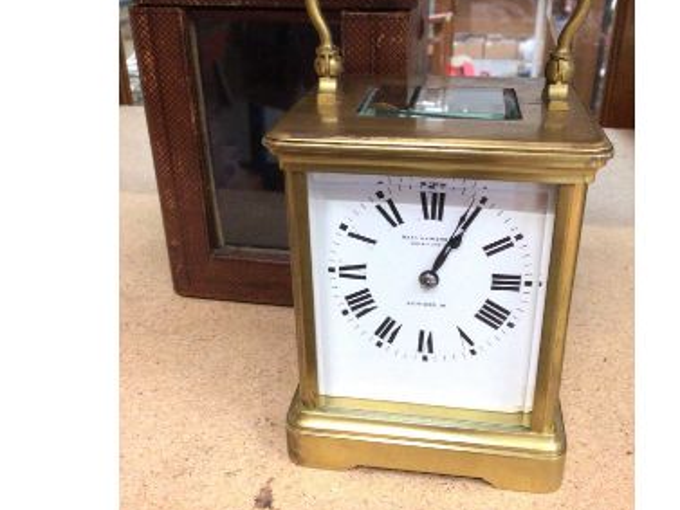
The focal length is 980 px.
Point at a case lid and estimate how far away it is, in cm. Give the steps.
Position in the image: (441, 137)
Edges: (271, 130), (610, 145)
Size in pixels = √((610 - 271)² + (145 - 130)²) = 339 px
Actual size ≈ 9.7 cm
Distance = focal length · actual size / size in pixels = 980 · 9.7 / 339 = 28.0 cm
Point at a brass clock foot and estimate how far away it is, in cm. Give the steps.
Position in the image: (424, 447)
Edges: (287, 433), (561, 462)
Size in pixels = √((561 - 287)² + (462 - 433)²) = 276 px
Actual size ≈ 9.0 cm
Distance = focal length · actual size / size in pixels = 980 · 9.0 / 276 = 32.0 cm
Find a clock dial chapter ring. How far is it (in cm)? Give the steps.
Position in the image: (412, 265)
Edges: (350, 209), (504, 336)
Size in pixels = √((504 - 350)² + (336 - 209)²) = 200 px
Actual size ≈ 6.2 cm
Distance = focal length · actual size / size in pixels = 980 · 6.2 / 200 = 30.4 cm
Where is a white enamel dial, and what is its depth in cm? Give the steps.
Position in the image: (430, 287)
Edges: (311, 224), (538, 345)
Size in pixels = √((538 - 311)² + (345 - 224)²) = 257 px
Actual size ≈ 8.1 cm
Distance = focal length · actual size / size in pixels = 980 · 8.1 / 257 = 30.9 cm
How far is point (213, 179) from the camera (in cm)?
40.5
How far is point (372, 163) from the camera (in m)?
0.282
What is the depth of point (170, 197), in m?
0.403
